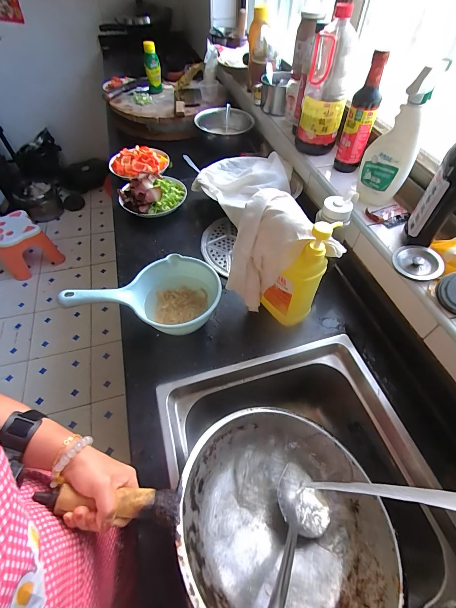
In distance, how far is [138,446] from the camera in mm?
497

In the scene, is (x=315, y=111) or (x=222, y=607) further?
(x=315, y=111)

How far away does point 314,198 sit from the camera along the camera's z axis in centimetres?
80.8

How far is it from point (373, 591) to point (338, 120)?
93.0cm

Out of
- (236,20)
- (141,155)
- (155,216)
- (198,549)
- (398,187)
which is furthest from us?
(236,20)

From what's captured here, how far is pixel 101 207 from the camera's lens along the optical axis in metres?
2.205

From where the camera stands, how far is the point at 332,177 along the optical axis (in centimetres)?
77.9

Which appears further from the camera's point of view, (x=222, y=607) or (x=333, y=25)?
(x=333, y=25)

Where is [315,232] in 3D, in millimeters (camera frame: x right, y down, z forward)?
(130, -106, 427)

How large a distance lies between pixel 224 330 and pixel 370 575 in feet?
1.438

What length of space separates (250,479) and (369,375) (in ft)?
0.948

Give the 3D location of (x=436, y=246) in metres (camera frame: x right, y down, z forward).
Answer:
(0.409, -0.112, 0.563)

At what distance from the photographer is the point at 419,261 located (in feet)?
1.780

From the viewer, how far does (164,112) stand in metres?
1.097

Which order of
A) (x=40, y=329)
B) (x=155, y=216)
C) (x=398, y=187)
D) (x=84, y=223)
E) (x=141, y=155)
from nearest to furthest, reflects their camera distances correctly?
(x=398, y=187) < (x=155, y=216) < (x=141, y=155) < (x=40, y=329) < (x=84, y=223)

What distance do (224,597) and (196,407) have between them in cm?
32.2

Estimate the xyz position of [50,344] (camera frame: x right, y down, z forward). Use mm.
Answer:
(-938, 217, 1522)

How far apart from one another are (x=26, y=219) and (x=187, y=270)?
1.629 metres

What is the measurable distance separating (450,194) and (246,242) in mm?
349

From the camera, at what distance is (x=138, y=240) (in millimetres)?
778

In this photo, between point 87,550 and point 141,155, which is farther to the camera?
point 141,155

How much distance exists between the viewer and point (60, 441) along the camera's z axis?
1.205ft

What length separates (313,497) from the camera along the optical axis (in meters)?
0.487
